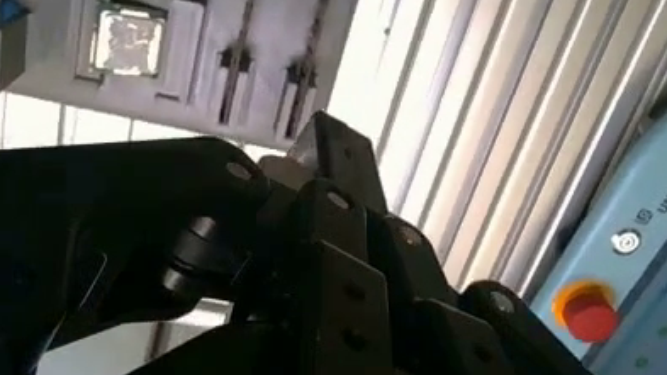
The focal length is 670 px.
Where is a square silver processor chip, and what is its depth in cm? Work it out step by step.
Location: (128, 48)
Edge pixels: (124, 74), (132, 7)
Size in pixels = sqrt((132 - 124)**2 + (74 - 7)**2) = 67 px
Physical size ~ 3.5 cm
Depth = focal length * physical size / size in pixels = 670 * 3.5 / 67 = 35.0 cm
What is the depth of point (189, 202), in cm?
10.2
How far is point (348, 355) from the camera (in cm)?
7.9
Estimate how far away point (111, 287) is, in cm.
9.9
